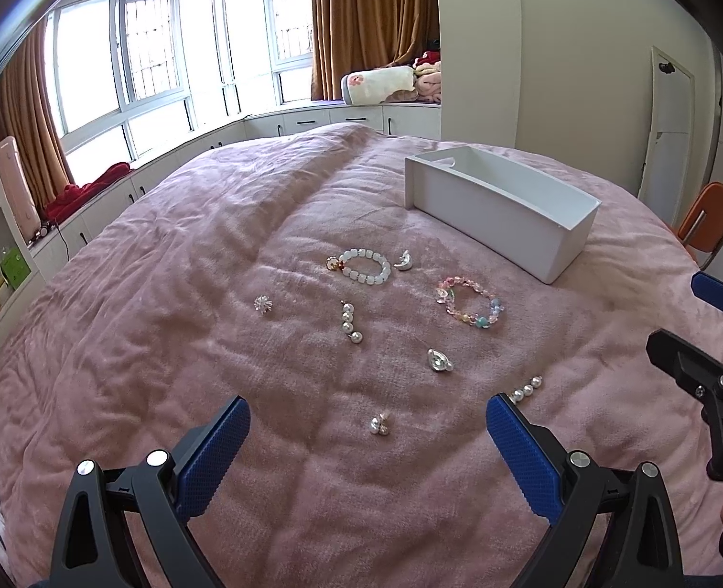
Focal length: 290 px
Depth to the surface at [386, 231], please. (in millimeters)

438 millimeters

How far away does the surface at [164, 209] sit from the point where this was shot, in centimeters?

67.4 centimeters

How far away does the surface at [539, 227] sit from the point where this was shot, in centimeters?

31.8 centimeters

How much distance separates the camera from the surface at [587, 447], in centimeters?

19.3 centimeters

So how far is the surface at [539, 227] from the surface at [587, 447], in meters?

0.264 meters

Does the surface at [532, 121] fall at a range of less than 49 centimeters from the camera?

Nope

